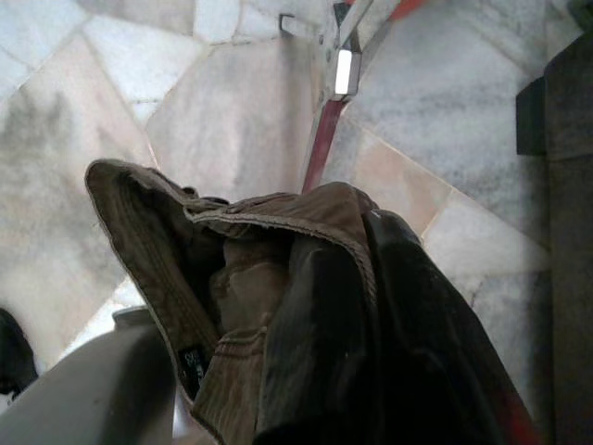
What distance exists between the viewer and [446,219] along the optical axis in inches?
27.56

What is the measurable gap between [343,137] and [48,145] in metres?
0.476

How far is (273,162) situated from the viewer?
2.080 feet

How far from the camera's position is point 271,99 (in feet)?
2.071

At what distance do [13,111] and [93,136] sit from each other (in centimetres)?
12.0

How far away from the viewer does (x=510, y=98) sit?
720 mm

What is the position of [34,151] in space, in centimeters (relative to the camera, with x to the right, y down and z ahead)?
(-40.7, -11.0, 57.9)

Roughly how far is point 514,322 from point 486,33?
0.562 meters

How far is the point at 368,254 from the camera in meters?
0.069

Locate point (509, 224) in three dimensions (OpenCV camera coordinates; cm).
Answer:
(41.6, 0.6, 72.7)

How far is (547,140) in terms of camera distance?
24.97 inches

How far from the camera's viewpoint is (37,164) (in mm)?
580

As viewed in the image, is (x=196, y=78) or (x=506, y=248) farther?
(x=506, y=248)

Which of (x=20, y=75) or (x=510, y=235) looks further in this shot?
(x=510, y=235)

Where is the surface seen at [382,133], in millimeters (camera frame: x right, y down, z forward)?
(155, -157, 670)

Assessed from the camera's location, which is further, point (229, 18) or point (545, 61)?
point (545, 61)

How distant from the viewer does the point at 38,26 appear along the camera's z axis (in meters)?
0.581

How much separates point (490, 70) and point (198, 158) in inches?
22.50

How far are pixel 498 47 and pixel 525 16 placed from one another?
89mm

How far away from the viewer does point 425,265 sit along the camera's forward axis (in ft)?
0.216

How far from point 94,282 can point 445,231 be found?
614 mm
